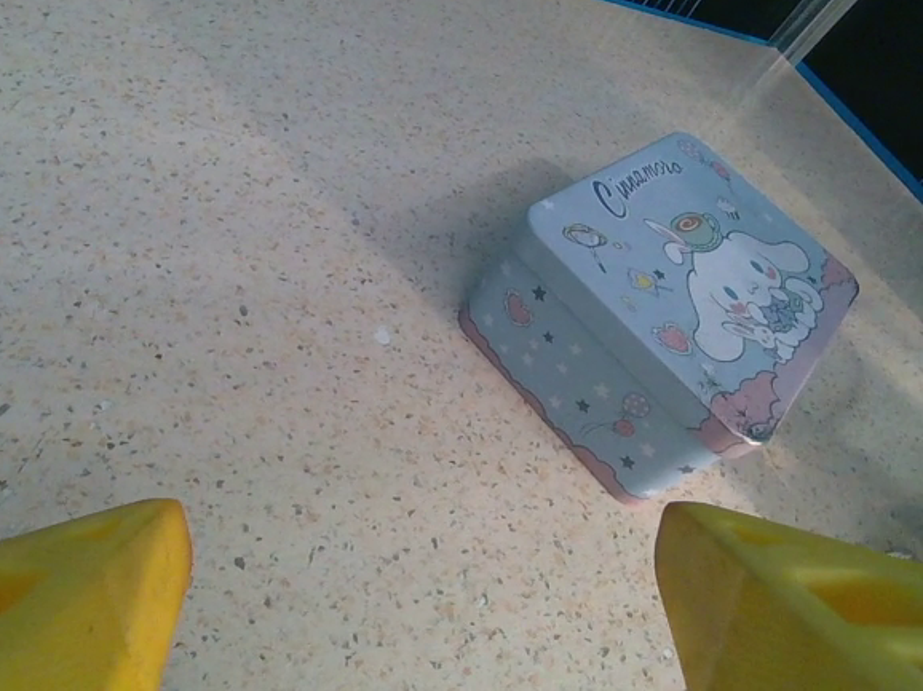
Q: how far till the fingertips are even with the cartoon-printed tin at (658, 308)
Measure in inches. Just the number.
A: 6.3
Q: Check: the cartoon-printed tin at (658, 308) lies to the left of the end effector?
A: No.
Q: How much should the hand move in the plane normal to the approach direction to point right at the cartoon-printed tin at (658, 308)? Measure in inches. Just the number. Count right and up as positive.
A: (3.8, -1.7)
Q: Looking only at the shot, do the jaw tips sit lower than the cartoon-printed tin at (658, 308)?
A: Yes.
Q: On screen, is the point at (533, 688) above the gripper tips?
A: No.
